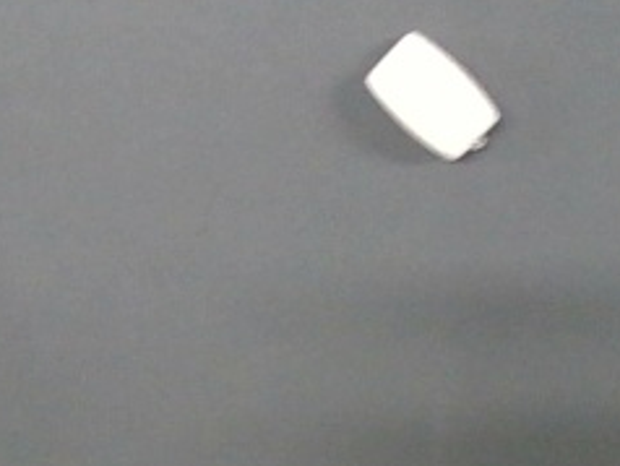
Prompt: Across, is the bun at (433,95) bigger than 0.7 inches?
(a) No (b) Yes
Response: (b) Yes

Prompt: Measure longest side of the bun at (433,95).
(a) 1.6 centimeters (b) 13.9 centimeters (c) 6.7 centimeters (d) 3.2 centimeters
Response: (c) 6.7 centimeters

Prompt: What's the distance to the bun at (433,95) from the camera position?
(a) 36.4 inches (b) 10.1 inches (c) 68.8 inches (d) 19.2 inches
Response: (d) 19.2 inches

